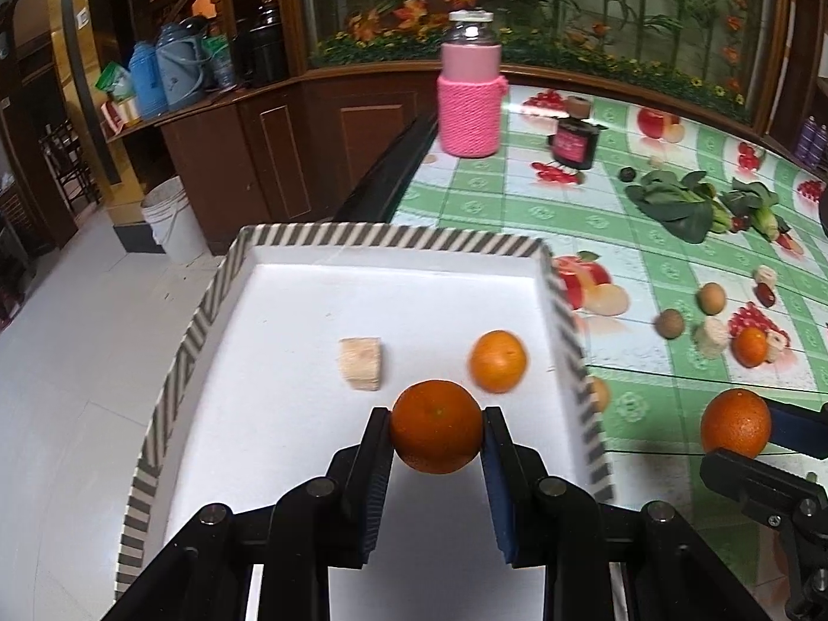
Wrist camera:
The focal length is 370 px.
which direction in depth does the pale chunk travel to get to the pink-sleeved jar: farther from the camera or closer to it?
Farther.
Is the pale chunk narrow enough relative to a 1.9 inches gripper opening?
Yep.
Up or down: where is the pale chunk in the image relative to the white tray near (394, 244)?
Down.
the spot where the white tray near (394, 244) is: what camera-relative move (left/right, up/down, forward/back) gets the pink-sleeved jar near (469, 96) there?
Left 2.6 inches; down 7.8 inches; back 3.9 inches.
